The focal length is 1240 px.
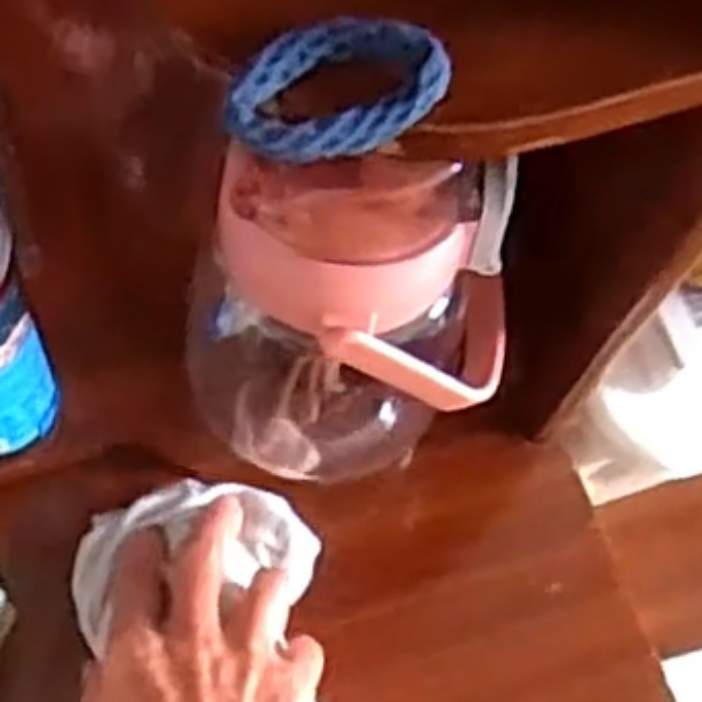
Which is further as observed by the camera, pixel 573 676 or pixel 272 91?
pixel 573 676

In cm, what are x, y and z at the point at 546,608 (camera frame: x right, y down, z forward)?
(8.4, 11.0, 53.1)

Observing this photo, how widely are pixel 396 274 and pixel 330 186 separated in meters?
0.035

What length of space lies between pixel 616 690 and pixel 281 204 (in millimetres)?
263

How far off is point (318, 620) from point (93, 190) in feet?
0.699

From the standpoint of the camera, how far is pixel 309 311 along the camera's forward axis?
15.46 inches

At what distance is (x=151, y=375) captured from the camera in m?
0.565

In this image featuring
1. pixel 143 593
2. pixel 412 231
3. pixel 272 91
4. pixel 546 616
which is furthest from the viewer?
pixel 546 616

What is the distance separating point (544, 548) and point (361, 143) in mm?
308

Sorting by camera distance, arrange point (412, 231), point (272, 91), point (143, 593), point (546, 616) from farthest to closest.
1. point (546, 616)
2. point (143, 593)
3. point (412, 231)
4. point (272, 91)

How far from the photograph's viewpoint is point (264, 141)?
0.909ft

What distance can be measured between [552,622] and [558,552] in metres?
0.032

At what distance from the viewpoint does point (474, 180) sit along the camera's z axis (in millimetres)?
388

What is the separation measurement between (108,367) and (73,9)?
156mm

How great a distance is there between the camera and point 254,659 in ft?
1.434

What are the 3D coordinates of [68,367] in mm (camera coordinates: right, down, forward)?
(-128, 7, 560)

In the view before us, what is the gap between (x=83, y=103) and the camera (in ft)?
1.792

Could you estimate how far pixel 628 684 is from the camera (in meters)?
0.515

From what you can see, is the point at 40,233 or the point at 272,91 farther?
the point at 40,233

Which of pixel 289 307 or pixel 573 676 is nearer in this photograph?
pixel 289 307

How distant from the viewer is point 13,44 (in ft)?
1.720

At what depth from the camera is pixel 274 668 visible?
0.440m

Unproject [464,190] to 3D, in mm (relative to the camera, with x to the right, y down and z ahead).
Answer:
(35, -50, 389)
